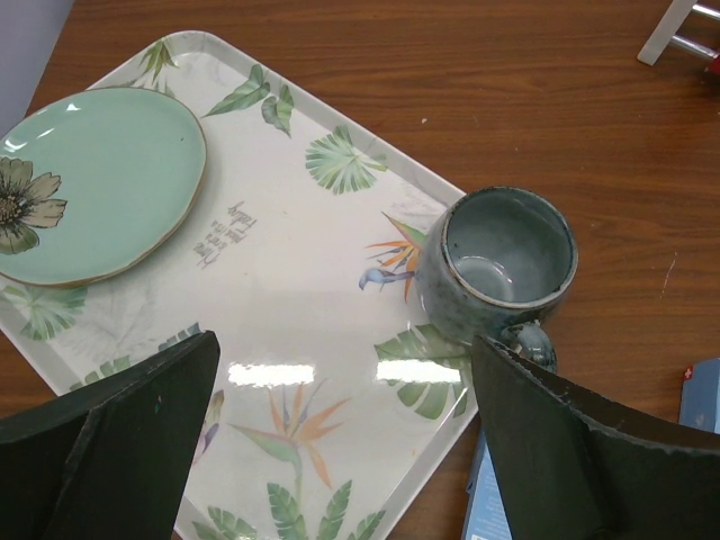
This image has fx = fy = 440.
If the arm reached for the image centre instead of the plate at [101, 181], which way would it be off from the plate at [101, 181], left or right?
right

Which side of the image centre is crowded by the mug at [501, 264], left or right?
right

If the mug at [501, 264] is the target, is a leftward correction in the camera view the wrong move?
yes

